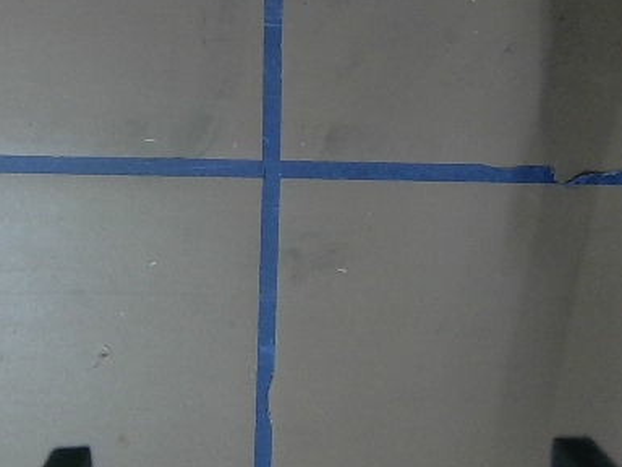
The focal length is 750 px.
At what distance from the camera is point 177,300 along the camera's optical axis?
0.422 meters

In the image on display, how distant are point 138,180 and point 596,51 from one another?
0.834 feet

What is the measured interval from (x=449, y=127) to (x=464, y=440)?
0.182m

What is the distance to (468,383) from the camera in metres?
0.442

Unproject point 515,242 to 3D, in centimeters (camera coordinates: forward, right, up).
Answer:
(42.4, 11.3, -0.5)

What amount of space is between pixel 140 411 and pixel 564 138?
28.2 cm

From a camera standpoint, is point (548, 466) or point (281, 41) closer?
point (281, 41)

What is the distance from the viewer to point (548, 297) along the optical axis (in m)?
0.433

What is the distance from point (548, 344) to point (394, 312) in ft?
0.293

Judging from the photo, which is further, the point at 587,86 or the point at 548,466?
the point at 548,466

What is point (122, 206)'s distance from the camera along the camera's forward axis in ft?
1.341

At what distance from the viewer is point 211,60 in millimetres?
393

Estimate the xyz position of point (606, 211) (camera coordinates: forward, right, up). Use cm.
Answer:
(42.3, 16.1, 1.2)

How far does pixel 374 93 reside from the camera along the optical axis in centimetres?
40.2

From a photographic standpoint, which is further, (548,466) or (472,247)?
(548,466)

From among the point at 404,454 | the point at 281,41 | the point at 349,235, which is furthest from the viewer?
the point at 404,454

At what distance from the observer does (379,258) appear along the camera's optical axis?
42.3 cm

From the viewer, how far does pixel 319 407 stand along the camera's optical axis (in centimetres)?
44.1

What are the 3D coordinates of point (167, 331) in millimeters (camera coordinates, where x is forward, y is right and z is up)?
(426, -81, -56)

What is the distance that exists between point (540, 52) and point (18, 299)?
12.43 inches

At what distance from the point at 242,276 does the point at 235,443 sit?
10.1 cm

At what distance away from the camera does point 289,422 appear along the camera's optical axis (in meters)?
0.442

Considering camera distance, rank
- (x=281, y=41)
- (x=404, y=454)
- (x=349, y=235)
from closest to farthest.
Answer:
(x=281, y=41)
(x=349, y=235)
(x=404, y=454)
